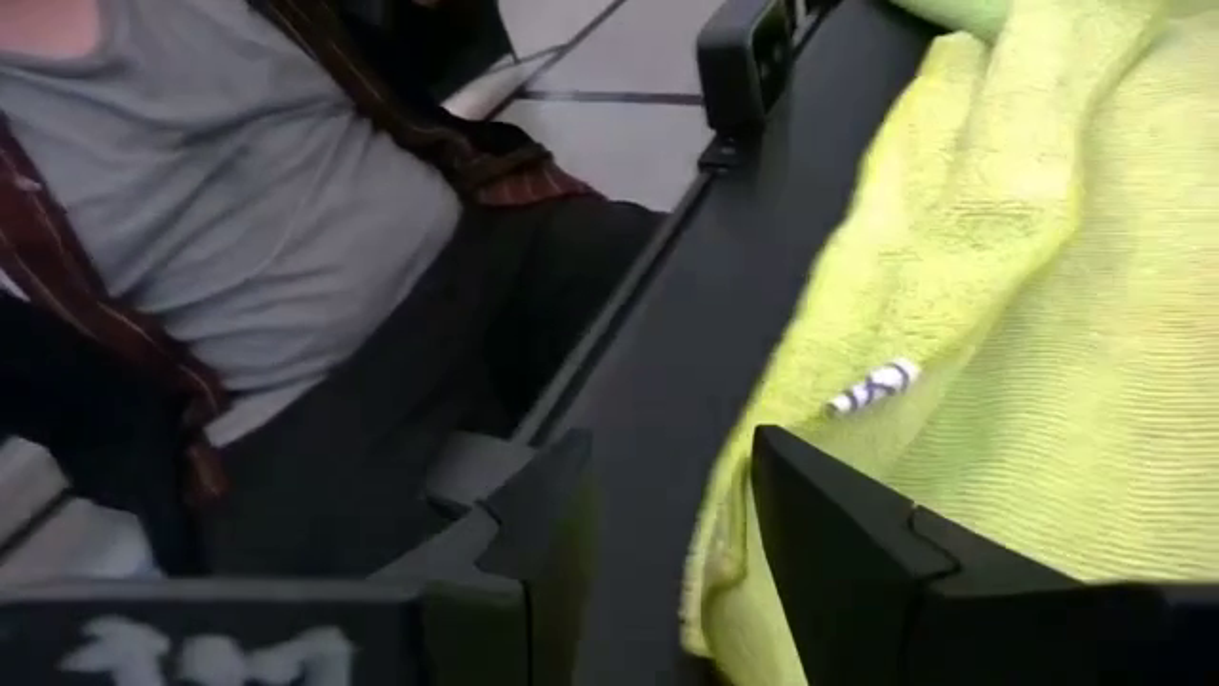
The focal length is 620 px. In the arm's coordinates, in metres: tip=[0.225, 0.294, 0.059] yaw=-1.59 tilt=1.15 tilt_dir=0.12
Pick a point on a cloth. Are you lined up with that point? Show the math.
Cloth: pixel (1014, 273)
Going straight down, the gripper lands at: (709, 542)
Error right in the picture ≈ 0.100 m
Error up in the picture ≈ 0.084 m
Picture right, in the arm's axes = (cos(yaw), sin(yaw)) = (cos(-1.59), sin(-1.59)) = (-0.019, -1.000)
Picture up, in the arm's axes = (-sin(yaw), cos(yaw)) = (1.000, -0.019)
Move = error right × picture right + error up × picture up = 0.100 × (-0.019, -1.000) + 0.084 × (1.000, -0.019) = (0.082, -0.102) m
New position = tip + move = (0.225, 0.294) + (0.082, -0.102) = (0.307, 0.192) m
Length of the move = √(0.082² + (-0.102)²) = 0.131 m
Lined up (within 0.02 m)? 0.131 ≥ 0.02, so no
